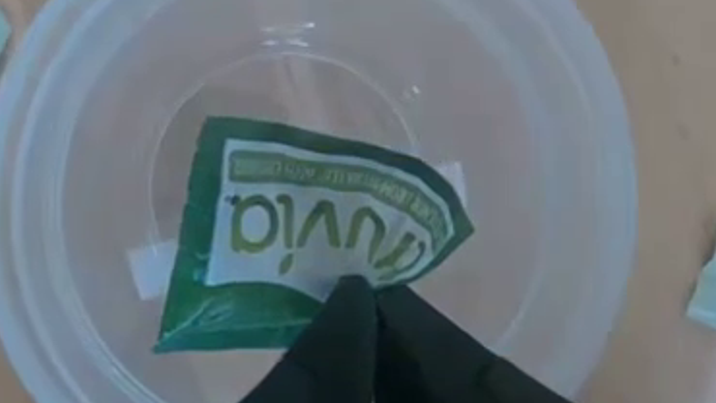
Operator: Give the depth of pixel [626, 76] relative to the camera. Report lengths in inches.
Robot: About 6.6in.
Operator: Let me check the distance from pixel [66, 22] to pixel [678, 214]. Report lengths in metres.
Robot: About 0.156m.
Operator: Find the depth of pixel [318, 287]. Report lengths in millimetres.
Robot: About 109mm.
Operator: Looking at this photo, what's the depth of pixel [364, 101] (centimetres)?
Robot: About 14.6cm.
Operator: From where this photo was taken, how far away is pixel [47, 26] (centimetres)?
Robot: About 9.1cm.
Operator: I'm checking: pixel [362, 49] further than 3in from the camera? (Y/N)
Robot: Y.
